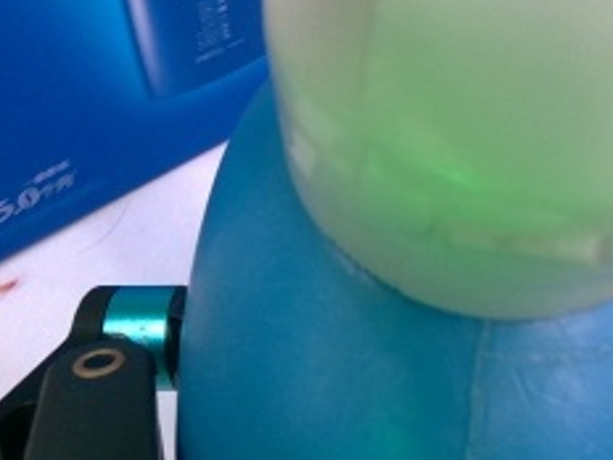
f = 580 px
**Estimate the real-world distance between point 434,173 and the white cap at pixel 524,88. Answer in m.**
0.015 m

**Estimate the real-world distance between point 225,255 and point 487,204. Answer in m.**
0.034 m

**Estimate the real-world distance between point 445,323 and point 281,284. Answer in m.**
0.020 m

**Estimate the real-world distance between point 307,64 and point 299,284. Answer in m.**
0.026 m

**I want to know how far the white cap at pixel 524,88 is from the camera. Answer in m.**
0.064 m

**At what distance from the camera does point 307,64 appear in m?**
0.069 m

